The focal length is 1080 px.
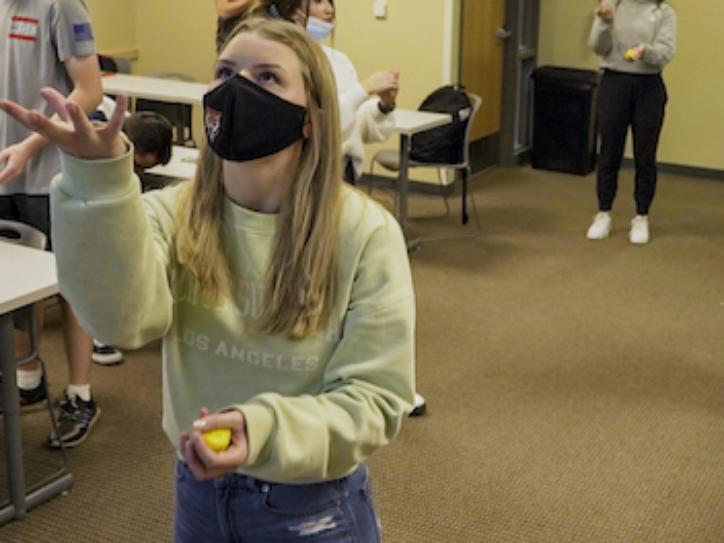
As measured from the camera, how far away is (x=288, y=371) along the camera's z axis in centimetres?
144

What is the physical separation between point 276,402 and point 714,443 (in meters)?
2.91

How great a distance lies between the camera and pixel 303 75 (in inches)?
56.9

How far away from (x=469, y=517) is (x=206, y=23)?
551 centimetres

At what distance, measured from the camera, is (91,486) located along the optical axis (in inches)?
135

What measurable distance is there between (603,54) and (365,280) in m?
5.29

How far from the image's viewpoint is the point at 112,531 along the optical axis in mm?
3187

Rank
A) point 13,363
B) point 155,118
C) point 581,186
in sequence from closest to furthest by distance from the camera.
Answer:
1. point 13,363
2. point 155,118
3. point 581,186

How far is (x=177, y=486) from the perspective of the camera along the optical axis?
1.59 meters

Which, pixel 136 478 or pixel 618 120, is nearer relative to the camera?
pixel 136 478

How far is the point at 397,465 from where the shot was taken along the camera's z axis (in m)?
3.61

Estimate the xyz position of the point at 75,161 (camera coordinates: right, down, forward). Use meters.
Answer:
(-0.34, -0.13, 1.26)

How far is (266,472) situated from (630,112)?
5479mm

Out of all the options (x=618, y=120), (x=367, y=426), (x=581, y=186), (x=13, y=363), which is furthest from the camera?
(x=581, y=186)

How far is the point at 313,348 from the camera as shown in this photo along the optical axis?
1430 millimetres

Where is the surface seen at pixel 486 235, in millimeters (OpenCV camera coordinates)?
(736, -214, 6366)

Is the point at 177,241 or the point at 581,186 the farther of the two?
the point at 581,186

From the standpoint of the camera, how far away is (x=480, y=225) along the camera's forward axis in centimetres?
658

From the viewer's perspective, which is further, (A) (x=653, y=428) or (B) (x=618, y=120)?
(B) (x=618, y=120)

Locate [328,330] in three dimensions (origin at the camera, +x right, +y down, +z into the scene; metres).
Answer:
(-0.04, 0.08, 1.43)

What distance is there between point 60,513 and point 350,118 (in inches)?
58.6

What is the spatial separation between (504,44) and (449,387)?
4.44 m

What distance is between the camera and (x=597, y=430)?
12.8ft
